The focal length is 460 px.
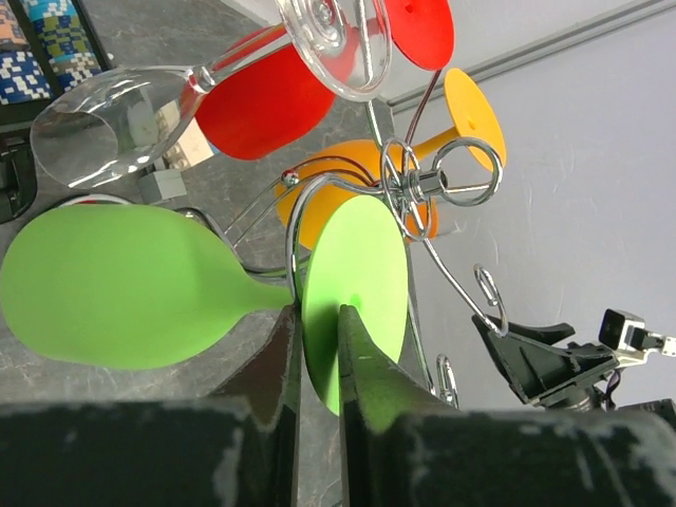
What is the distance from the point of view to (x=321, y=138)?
76.0 cm

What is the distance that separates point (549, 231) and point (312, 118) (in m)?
0.671

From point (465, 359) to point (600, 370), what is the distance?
1.520 feet

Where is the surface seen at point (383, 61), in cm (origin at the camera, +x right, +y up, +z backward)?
(1.9, 7.8, -18.6)

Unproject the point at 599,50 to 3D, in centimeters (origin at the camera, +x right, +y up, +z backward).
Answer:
(46.4, 36.1, -81.1)

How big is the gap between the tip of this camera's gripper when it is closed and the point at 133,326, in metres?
0.086

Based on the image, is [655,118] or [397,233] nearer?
[397,233]

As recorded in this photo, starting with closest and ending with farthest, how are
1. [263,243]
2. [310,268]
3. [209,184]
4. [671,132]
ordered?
[310,268], [209,184], [263,243], [671,132]

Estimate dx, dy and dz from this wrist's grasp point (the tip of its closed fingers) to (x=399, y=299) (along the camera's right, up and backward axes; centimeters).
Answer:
(2.8, 0.1, -3.4)

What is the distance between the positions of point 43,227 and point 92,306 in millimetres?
47

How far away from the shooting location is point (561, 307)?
0.824 metres

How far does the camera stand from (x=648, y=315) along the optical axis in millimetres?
747

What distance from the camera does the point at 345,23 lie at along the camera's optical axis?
0.577 feet

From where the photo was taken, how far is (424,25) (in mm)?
244

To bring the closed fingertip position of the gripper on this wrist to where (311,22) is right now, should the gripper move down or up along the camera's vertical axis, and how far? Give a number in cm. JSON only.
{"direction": "up", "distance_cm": 9.9}

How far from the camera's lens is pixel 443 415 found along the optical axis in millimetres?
33

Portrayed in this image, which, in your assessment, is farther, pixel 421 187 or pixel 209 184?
pixel 209 184

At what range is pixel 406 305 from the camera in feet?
0.616

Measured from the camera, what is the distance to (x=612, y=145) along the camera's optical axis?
791mm

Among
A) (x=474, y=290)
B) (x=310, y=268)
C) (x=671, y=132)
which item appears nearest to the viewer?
(x=310, y=268)

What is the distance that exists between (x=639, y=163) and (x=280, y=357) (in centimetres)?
86.5

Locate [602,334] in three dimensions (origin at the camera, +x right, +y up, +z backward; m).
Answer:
(0.302, -0.092, -0.521)

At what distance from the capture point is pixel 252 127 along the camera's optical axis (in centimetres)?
31.4

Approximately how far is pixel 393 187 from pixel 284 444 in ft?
0.663

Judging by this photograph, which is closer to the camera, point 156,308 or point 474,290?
point 156,308

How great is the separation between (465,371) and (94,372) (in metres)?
0.710

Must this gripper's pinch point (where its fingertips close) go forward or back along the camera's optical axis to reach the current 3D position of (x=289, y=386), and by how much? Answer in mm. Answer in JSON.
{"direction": "back", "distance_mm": 66}
